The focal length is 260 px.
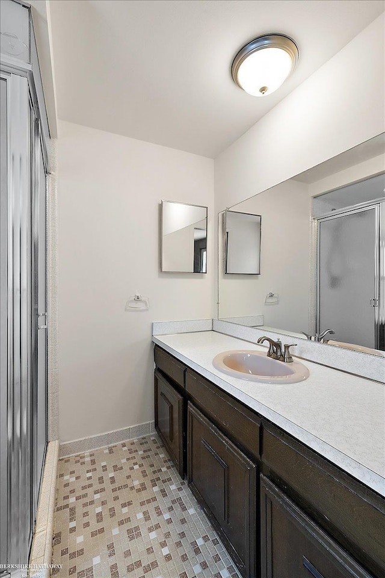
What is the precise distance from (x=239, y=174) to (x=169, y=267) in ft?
3.00

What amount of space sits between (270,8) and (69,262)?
172 centimetres

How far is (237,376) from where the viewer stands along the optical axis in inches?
46.1

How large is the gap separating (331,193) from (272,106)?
76 centimetres

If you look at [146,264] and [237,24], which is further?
[146,264]

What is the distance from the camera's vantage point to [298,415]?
2.72 ft

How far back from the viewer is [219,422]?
120 centimetres

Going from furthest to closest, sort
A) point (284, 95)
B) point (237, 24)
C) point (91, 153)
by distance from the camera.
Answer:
1. point (91, 153)
2. point (284, 95)
3. point (237, 24)

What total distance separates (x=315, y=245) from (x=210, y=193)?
1.23 m

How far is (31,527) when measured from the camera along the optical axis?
1.07m

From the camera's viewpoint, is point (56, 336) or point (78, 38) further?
point (56, 336)

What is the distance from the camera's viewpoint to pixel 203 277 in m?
2.35

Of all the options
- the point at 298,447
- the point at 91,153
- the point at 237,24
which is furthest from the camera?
the point at 91,153

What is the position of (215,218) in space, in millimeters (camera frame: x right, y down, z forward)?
(206, -646, 2371)

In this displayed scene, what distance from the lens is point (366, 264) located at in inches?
47.2

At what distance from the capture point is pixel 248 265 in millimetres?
1993

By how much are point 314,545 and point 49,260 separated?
191 centimetres

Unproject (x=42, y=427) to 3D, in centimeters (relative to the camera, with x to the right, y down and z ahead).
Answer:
(-88, 82, 153)

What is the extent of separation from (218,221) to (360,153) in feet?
4.12

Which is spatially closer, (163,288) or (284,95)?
(284,95)

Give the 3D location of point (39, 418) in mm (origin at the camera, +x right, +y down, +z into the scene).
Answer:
(-805, 679, 1364)

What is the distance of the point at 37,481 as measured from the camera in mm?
1277

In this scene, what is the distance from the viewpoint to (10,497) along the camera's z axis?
820 millimetres
